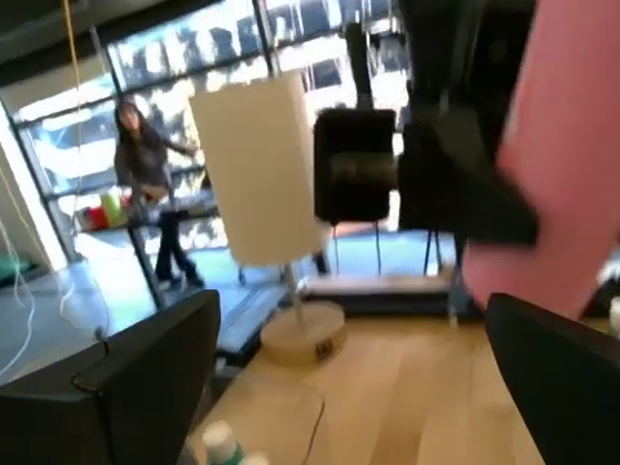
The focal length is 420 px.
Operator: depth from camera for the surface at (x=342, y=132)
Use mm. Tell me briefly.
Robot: 202 mm or so.
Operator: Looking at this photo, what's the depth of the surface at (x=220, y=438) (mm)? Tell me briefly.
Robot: 373 mm from the camera.
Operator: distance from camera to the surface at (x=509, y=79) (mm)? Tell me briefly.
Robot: I'd estimate 203 mm.
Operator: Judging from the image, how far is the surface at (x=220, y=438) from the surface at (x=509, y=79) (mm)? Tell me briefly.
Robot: My estimate is 359 mm.
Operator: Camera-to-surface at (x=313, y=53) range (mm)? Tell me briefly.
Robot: I'd say 3180 mm.
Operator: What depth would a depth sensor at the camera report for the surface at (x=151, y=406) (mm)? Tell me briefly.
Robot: I'd estimate 73 mm.
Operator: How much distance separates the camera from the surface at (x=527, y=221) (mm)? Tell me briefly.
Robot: The depth is 128 mm.
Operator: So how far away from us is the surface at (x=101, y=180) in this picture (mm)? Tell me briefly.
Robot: Around 4250 mm.
